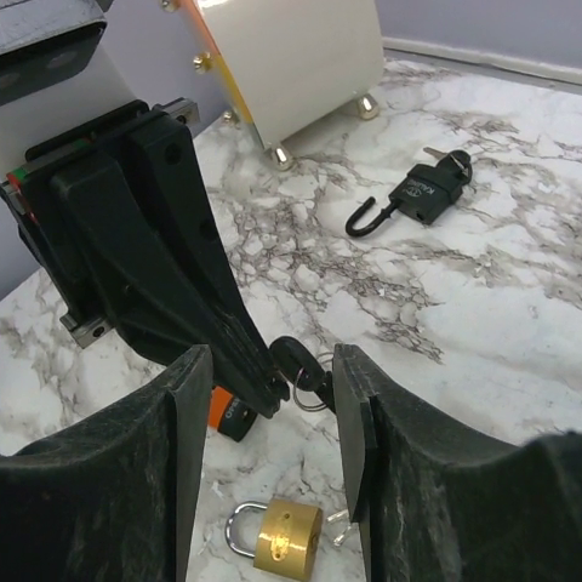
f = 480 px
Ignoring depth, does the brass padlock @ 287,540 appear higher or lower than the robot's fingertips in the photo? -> Lower
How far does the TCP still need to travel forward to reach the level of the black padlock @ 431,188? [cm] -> 28.7 cm
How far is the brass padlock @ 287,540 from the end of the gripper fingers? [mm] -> 235 mm
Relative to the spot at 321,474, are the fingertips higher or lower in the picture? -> Higher
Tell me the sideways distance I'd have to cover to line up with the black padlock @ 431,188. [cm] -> Right: 14.3 cm
